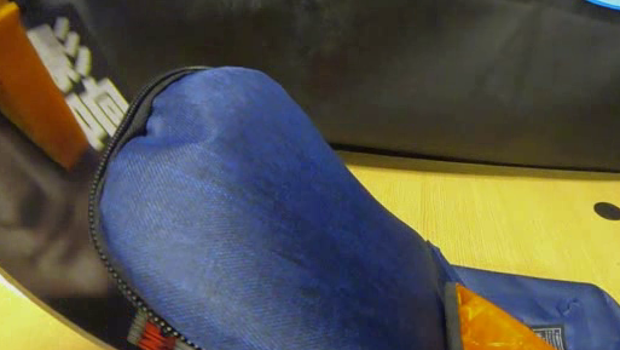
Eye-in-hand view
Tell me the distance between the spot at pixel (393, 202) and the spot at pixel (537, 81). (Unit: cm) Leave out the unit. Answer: 27.9
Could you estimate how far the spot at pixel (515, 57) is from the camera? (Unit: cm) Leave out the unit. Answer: 43.6
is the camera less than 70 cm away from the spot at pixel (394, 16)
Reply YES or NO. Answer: YES
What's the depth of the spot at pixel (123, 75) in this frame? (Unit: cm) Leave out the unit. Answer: 57.5
